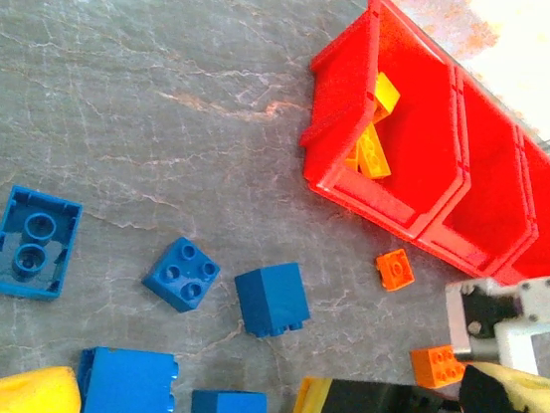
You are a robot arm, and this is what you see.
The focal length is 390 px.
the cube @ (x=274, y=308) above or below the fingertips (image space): above
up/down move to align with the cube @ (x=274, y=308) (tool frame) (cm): 7 down
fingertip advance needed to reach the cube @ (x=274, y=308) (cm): 13
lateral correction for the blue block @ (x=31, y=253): left
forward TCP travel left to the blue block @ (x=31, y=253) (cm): 10
